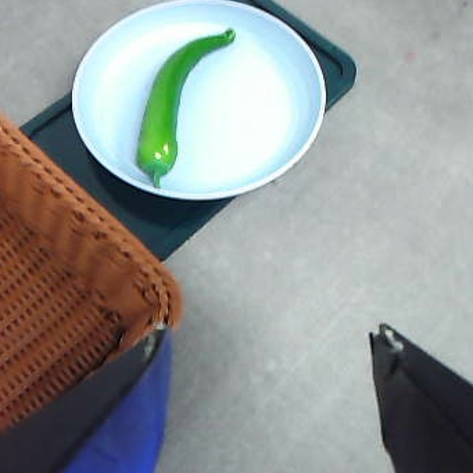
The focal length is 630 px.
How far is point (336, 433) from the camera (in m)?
0.417
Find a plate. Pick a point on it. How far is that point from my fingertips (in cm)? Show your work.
Where the fingertips would meet: at (273, 347), depth: about 13.3 cm
Plate: at (253, 100), depth: about 53.3 cm
Forward = object depth - fingertip depth = 53.3 - 13.3 = 40.0 cm
Right of the fingertips: about -1.8 cm
Down from the fingertips: about -12.8 cm
Total distance = sqrt(forward^2 + right^2 + down^2) = sqrt(40.0^2 + (-1.8)^2 + (-12.8)^2) = 42.0 cm
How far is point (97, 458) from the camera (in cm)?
9.0
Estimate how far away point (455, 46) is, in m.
0.578
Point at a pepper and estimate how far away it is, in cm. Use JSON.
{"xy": [157, 146], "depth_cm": 47.7}
